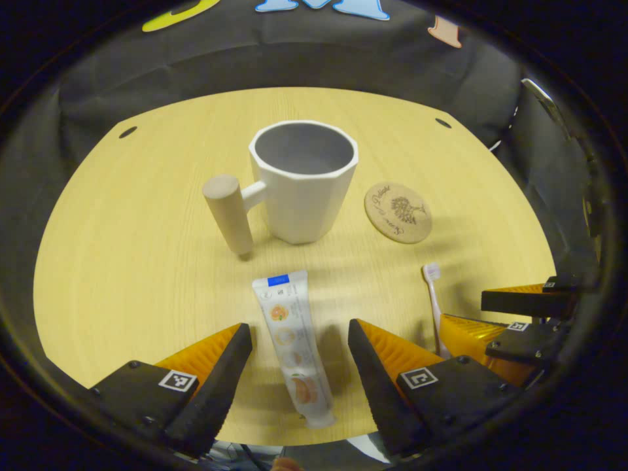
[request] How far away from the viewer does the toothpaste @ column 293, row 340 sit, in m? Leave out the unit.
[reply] 0.142
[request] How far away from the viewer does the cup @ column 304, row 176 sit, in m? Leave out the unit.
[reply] 0.119
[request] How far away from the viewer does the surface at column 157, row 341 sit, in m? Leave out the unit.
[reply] 0.134
